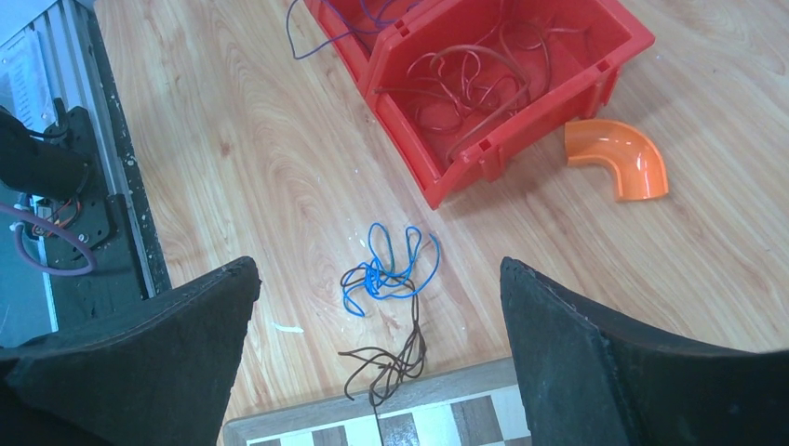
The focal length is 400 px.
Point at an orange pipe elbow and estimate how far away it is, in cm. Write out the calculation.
Location: (607, 143)
Edges: (616, 121), (616, 198)
Apparent span = 198 - 121 = 77 px
True span ≈ 5.9 cm
Distance from the camera = focal length * true span / apparent span = 400 * 5.9 / 77 = 30.6 cm
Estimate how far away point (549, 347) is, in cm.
9.9
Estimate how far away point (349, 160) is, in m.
0.388
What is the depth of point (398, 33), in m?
0.304
